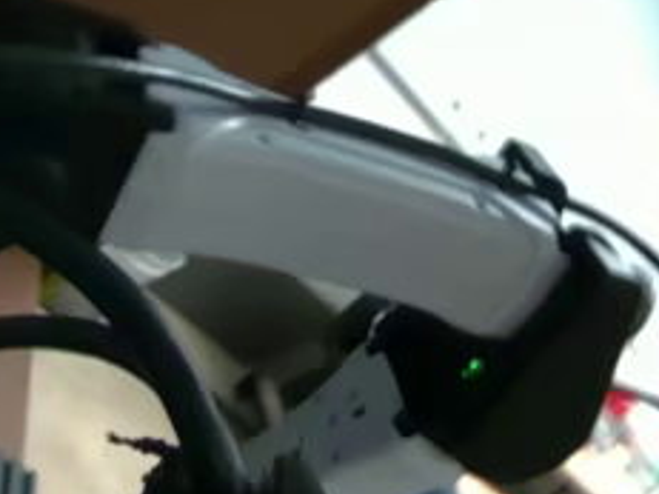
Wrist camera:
Estimate the camera's range to the surface at (109, 129). Report lengths in m. Return JSON. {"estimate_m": 0.275}
Compute the depth of the surface at (164, 135) in camera coordinates. Report lengths in m. Return JSON. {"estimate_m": 0.285}
Of the surface at (135, 9) and the surface at (12, 47), is the latter farther from the camera? Return JSON. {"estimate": false}
Camera distance of the surface at (323, 244)? Report lengths in m. Return JSON. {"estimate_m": 0.339}
